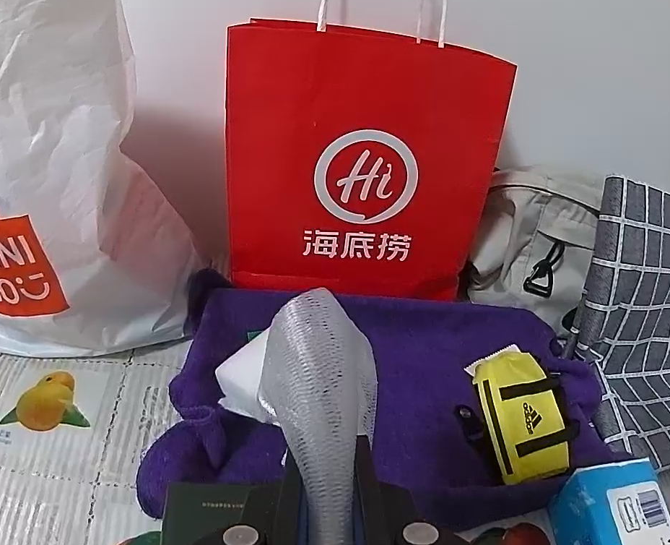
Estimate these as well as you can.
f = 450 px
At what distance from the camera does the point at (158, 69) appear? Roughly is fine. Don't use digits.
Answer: Three hundred ninety millimetres
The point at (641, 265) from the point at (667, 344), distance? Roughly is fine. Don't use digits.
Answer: One hundred forty-eight millimetres
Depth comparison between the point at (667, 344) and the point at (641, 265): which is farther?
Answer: The point at (667, 344)
